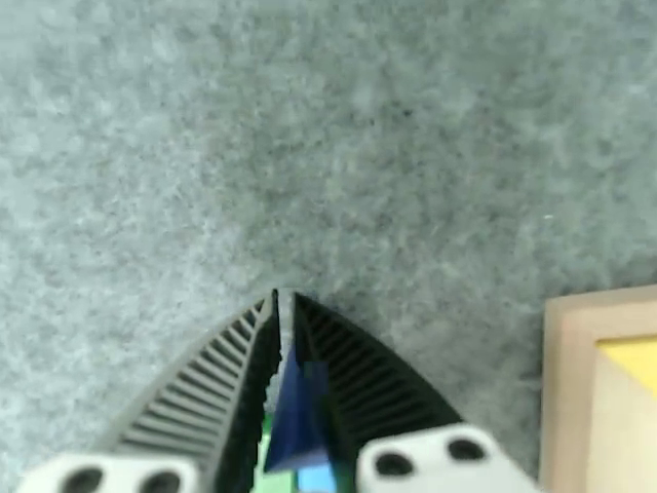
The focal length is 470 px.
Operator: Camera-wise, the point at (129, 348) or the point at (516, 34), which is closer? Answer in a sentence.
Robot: It's the point at (516, 34).
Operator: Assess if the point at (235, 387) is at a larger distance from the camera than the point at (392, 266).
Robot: nope
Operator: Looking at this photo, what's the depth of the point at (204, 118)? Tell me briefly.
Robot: Roughly 4.4 in.
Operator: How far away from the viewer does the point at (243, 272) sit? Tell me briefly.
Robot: 4.9 in or so.
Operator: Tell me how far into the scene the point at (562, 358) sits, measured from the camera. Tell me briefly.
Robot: Around 5.0 in.
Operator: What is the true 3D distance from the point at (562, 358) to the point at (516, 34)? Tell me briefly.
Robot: roughly 3.3 in
